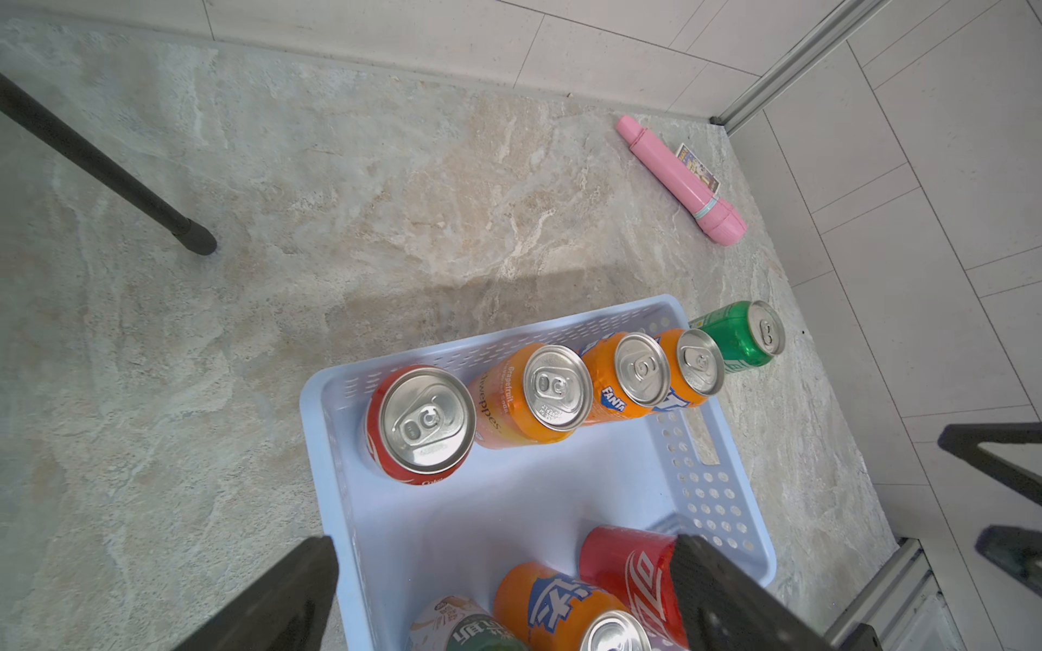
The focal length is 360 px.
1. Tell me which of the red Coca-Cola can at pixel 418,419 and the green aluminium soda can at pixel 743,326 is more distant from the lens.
the green aluminium soda can
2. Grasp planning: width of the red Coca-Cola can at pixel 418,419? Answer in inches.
~2.3 inches
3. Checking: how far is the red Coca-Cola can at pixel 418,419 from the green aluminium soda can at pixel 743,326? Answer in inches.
~12.4 inches
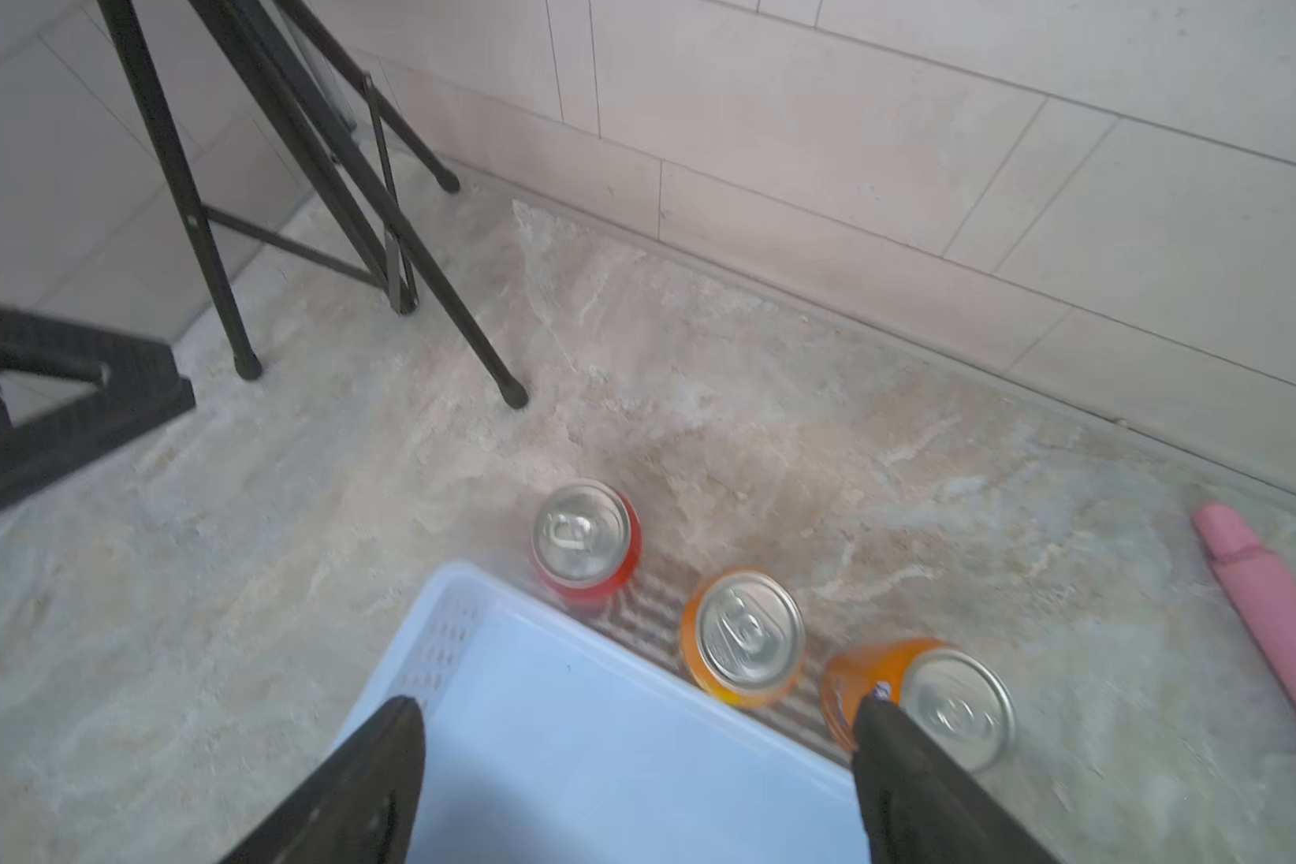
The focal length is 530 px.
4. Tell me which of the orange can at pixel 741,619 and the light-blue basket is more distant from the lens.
the light-blue basket
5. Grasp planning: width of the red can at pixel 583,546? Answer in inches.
~2.4 inches
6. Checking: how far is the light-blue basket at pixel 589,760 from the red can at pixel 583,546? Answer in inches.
~6.0 inches
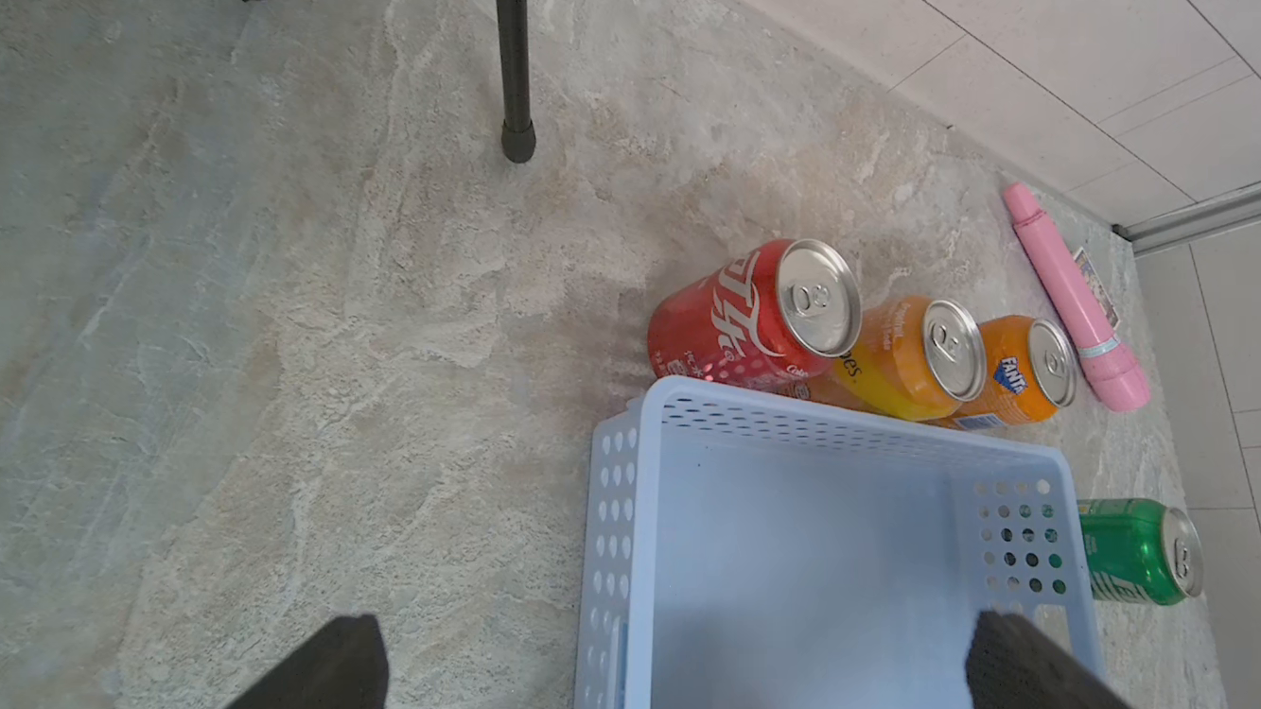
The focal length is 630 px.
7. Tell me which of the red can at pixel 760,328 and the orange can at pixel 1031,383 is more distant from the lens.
the orange can
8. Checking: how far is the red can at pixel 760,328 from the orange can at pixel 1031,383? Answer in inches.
~7.8 inches
